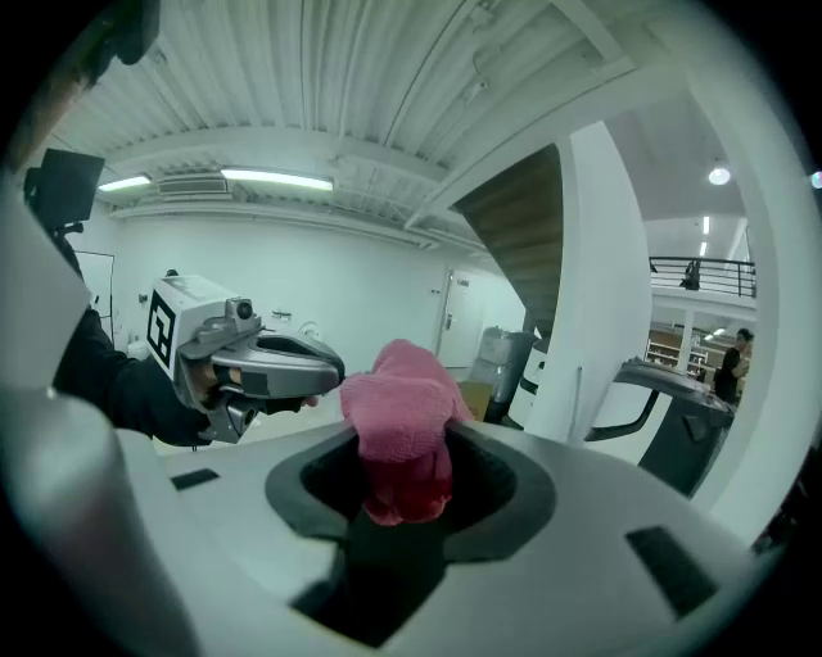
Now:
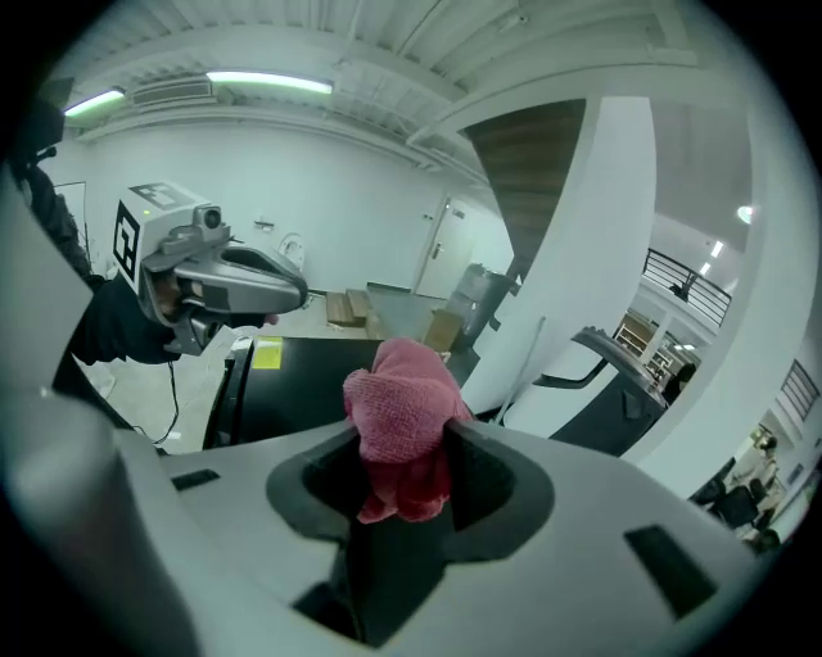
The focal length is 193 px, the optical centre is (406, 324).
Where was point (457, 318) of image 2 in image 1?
[486, 387]
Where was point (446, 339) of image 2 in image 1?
[479, 411]
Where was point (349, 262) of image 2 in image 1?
[366, 345]
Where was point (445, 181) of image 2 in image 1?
[444, 255]
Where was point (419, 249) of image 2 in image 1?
[432, 323]
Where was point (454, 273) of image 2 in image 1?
[469, 340]
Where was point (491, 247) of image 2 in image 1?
[501, 307]
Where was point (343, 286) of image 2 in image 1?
[362, 369]
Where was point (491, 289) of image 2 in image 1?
[513, 349]
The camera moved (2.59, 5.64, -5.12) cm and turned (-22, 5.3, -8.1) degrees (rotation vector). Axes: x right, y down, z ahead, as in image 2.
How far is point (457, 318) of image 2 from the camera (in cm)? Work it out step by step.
In image 1: (486, 387)
Lens distortion: small
Corrected for the turn = (486, 387) rotated by (22, -5.3, 8.1) degrees = (458, 319)
Parallax in x = 458 − 457 = 1 px, too small to triangulate
Depth ≈ 218.3 cm
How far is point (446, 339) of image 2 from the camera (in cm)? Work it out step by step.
In image 1: (479, 411)
Lens distortion: small
Corrected for the turn = (479, 411) rotated by (22, -5.3, 8.1) degrees = (447, 338)
Parallax in x = 447 − 446 = 1 px, too small to triangulate
Depth ≈ 228.8 cm
